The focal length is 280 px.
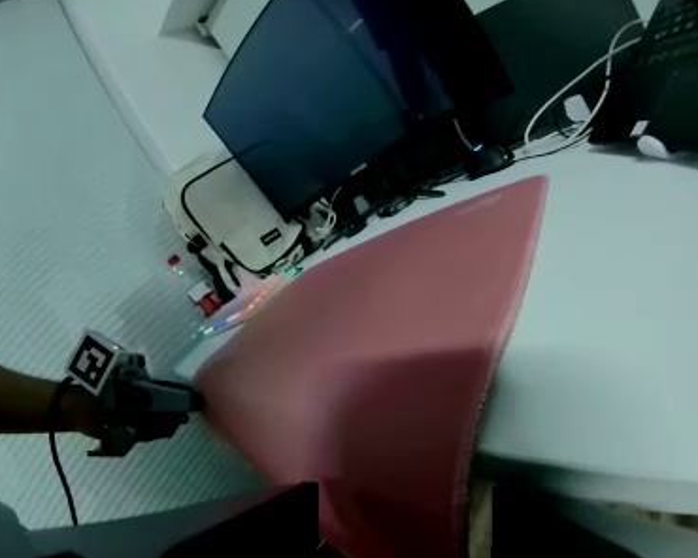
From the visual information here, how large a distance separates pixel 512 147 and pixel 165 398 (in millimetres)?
682

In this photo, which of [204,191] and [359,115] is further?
[204,191]

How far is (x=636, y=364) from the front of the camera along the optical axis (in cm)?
5.4

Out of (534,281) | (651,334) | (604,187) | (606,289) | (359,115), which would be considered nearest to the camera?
(651,334)

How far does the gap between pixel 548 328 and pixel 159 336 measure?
88.0cm

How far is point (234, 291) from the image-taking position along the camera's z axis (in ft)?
2.614

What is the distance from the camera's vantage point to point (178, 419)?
35.2cm

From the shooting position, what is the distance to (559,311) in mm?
93

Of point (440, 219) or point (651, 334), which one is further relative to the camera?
point (440, 219)

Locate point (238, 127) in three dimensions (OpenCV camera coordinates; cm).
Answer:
(-26.7, -36.8, 67.1)

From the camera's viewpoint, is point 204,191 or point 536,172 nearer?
point 536,172

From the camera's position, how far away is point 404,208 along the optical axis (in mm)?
519

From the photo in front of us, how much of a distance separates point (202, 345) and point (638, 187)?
801 mm

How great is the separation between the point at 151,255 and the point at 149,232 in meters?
0.068

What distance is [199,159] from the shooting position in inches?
29.56

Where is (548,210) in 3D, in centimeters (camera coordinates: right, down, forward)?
(14.0, -5.7, 18.0)

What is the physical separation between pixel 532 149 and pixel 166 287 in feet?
2.963

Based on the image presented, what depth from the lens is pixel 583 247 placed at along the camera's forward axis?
0.116 metres

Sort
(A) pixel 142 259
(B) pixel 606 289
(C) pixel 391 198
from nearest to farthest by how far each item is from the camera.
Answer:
(B) pixel 606 289 < (C) pixel 391 198 < (A) pixel 142 259

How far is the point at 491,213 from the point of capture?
0.744ft

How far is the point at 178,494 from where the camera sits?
0.589 m

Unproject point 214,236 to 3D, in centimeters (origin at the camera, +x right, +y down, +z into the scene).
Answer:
(-32.7, -11.0, 69.5)

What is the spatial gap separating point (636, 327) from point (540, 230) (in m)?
0.109
